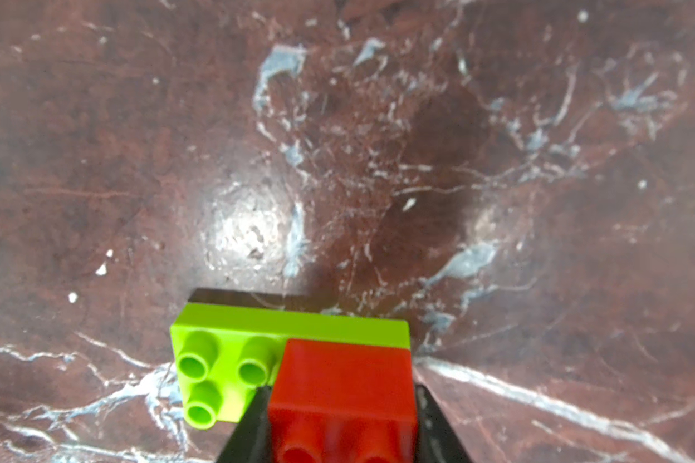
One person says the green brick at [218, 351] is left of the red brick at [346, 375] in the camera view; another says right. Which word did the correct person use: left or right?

Left

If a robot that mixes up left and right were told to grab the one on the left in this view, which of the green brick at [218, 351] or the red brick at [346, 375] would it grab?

The red brick

